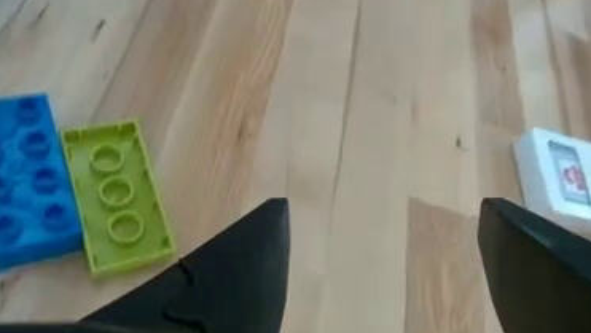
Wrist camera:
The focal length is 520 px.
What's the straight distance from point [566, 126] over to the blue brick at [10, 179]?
~34.4 cm.
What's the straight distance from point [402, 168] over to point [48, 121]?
~17.7 cm.
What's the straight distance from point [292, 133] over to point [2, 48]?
~14.2 cm.
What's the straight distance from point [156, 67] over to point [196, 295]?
~22.1 cm.
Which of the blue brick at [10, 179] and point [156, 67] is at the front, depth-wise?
The blue brick at [10, 179].
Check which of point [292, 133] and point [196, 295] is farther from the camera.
Point [292, 133].
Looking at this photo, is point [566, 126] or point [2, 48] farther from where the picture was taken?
Point [566, 126].
